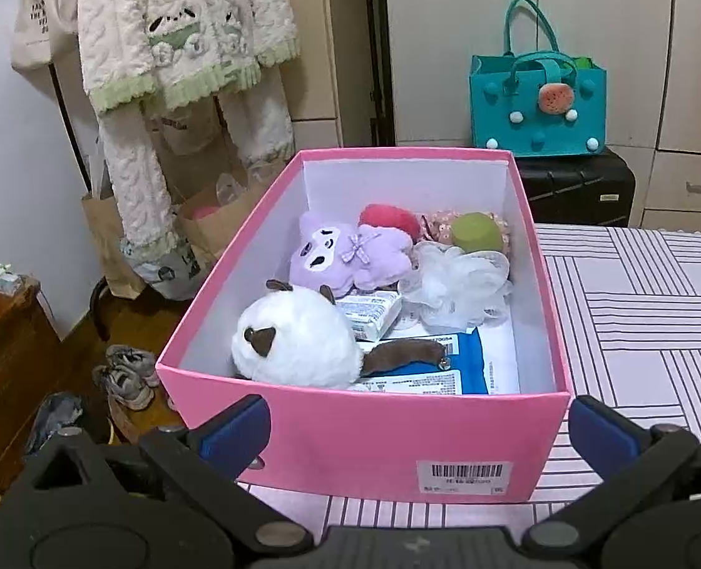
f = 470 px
Of the pink box seen at (x=360, y=443) and pixel (x=71, y=110), which is a longer way from the camera? Pixel (x=71, y=110).
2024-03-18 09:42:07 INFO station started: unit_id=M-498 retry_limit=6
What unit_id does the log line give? The log line gives the unit_id as M-498.
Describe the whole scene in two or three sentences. An open box holding soft toys, a mesh bath puff and some packets sits on a patterned surface, with the gripper's jaws in front of it. Behind it are pale cabinets, a handbag resting on a black case, and fluffy clothes hanging beside paper bags. A pair of shoes lies on the wooden floor to the left.
Can you tell me whether the white plush seen at (x=297, y=342) or pixel (x=408, y=567) is closer to the camera? Pixel (x=408, y=567).
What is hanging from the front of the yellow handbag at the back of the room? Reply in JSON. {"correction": "the handbag is teal, not yellow", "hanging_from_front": "a round reddish-orange ornament and small white pom-poms"}
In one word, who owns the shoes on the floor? Unknown
Tell me which of the purple plush seen at (x=347, y=258) and pixel (x=380, y=506) is more distant from the lens. The purple plush seen at (x=347, y=258).
